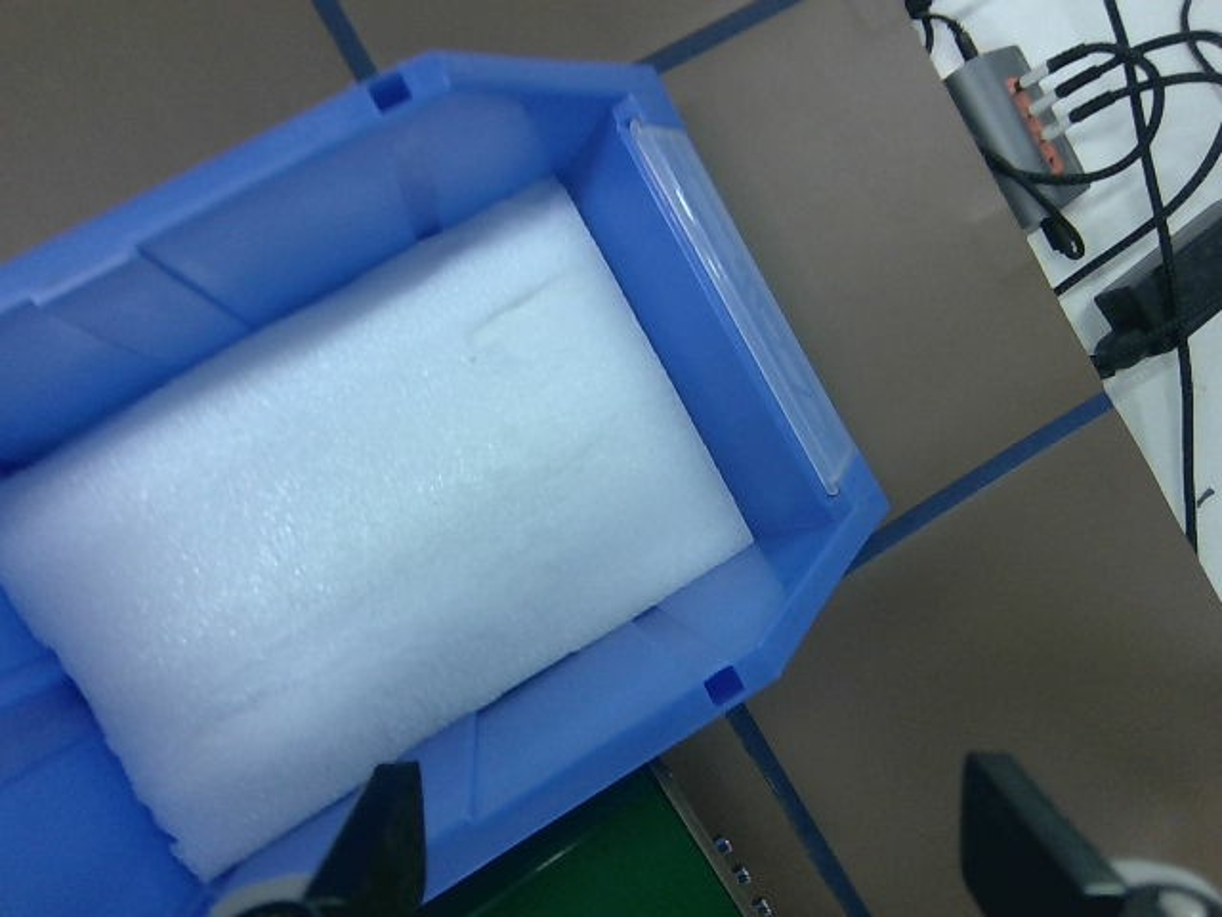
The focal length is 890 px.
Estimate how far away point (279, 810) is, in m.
0.338
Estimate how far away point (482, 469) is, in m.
0.355
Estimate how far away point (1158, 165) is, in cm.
50.6
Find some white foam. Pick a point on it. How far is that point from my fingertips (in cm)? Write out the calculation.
Where the fingertips would meet: at (685, 779), depth ≈ 16.0 cm
White foam: at (443, 476), depth ≈ 35.3 cm
Forward = object depth - fingertip depth = 35.3 - 16.0 = 19.3 cm
Right of the fingertips ≈ -8.1 cm
Down from the fingertips ≈ -5.2 cm
Distance = √(forward² + right² + down²) = √(19.3² + (-8.1)² + (-5.2)²) = 21.6 cm
